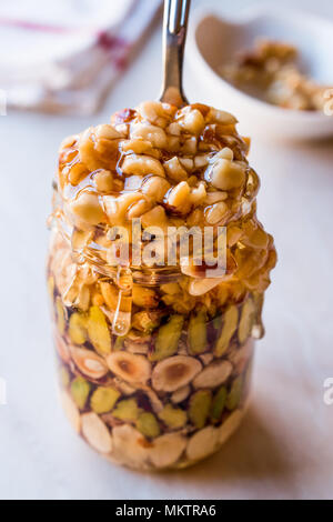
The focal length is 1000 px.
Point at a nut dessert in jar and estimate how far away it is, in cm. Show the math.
Position in the image: (154, 309)
Edges: (151, 469), (158, 102)
Apparent size = √((158 − 151)² + (469 − 102)²) = 367 px
True size ≈ 12.9 cm
Depth = focal length × true size / apparent size = 1000 × 12.9 / 367 = 35.1 cm
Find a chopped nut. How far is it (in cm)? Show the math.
Position in the image: (142, 166)
Edges: (122, 163), (163, 169)
Apparent size = √((163 − 122)² + (169 − 163)²) = 41 px
True size ≈ 1.4 cm
Depth = focal length × true size / apparent size = 1000 × 1.4 / 41 = 34.1 cm
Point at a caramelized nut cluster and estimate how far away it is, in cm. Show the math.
Position in the image: (168, 182)
Edges: (61, 147), (272, 240)
Apparent size = √((272 − 61)² + (240 − 147)²) = 231 px
True size ≈ 7.8 cm
Depth = focal length × true size / apparent size = 1000 × 7.8 / 231 = 33.8 cm
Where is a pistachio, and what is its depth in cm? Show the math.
Position in the image: (168, 339)
Edges: (155, 360), (180, 315)
Apparent size = √((180 − 155)² + (360 − 315)²) = 51 px
True size ≈ 1.8 cm
Depth = focal length × true size / apparent size = 1000 × 1.8 / 51 = 35.3 cm
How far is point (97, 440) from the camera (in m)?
0.396
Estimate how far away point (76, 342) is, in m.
0.368
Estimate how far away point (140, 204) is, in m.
0.325
